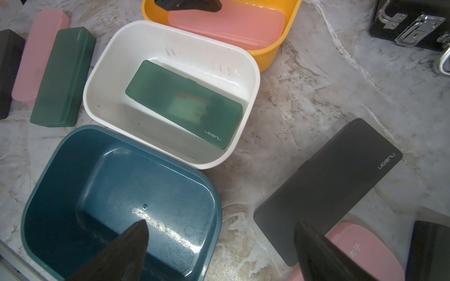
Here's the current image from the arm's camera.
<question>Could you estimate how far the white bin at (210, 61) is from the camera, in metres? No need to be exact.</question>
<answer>Depth: 0.26 metres.</answer>
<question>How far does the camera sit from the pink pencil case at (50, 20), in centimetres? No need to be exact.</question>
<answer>About 36 centimetres.</answer>
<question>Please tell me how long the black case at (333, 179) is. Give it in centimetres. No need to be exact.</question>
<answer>Around 20 centimetres, longest side.</answer>
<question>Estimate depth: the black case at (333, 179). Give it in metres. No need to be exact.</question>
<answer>Around 0.20 metres.</answer>
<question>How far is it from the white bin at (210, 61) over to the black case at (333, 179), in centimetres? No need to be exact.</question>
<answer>Best guess: 24 centimetres.</answer>
